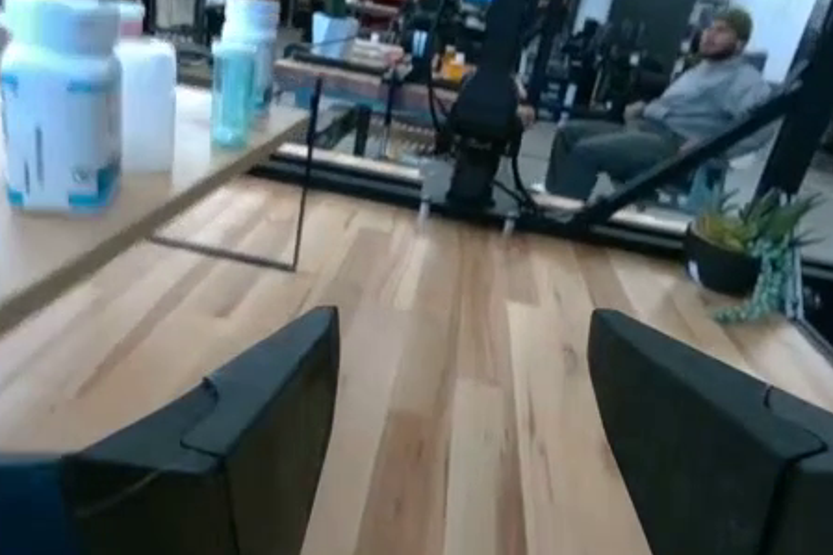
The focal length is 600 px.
Q1. I want to know how far the white cylinder @ column 60, row 67 is from the camera.
a) 103.9 cm b) 47.8 cm c) 21.9 cm d) 226.2 cm
A1. c

Q2. Estimate how far the white cylinder @ column 60, row 67 sits to the left or right of the gripper tips.
a) 14.4 cm to the right b) 14.4 cm to the left
A2. b

